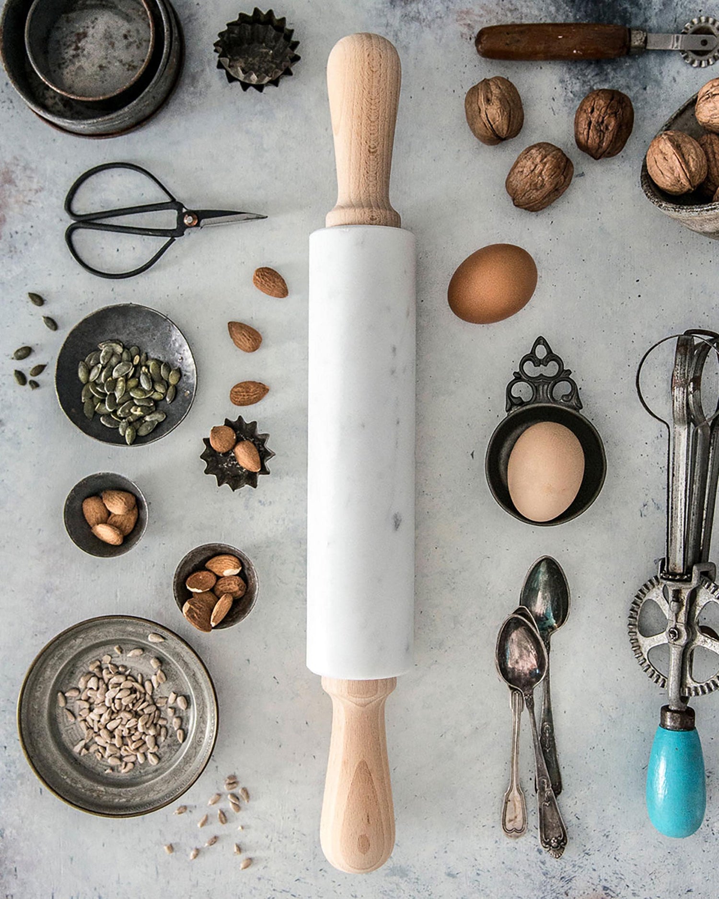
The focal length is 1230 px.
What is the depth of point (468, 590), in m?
0.70
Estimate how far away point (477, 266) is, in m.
0.68
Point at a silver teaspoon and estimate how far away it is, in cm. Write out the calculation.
Position in the image: (524, 678)
Endpoints: (513, 615), (556, 858)
Span in the image = √((556 - 513)² + (858 - 615)²) = 247 px
Physical span ≈ 14.0 cm
Depth = focal length · physical span / span in the image = 1230 · 14.0 / 247 = 69.7 cm
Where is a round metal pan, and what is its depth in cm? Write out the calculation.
Position in the image: (64, 733)
Endpoints: (76, 624), (152, 811)
Span in the image = √((152 - 76)² + (811 - 624)²) = 202 px
Physical span ≈ 11.5 cm
Depth = focal length · physical span / span in the image = 1230 · 11.5 / 202 = 70.0 cm
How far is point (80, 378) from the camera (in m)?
0.70
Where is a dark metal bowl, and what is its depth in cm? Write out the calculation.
Position in the image: (130, 333)
Endpoints: (55, 382), (190, 350)
Span in the image = √((190 - 55)² + (382 - 350)²) = 139 px
Physical span ≈ 7.9 cm
Depth = focal length · physical span / span in the image = 1230 · 7.9 / 139 = 69.9 cm
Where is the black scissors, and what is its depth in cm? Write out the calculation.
Position in the image: (169, 233)
Endpoints: (72, 218), (266, 216)
Span in the image = √((266 - 72)² + (218 - 216)²) = 194 px
Physical span ≈ 11.1 cm
Depth = focal length · physical span / span in the image = 1230 · 11.1 / 194 = 70.4 cm
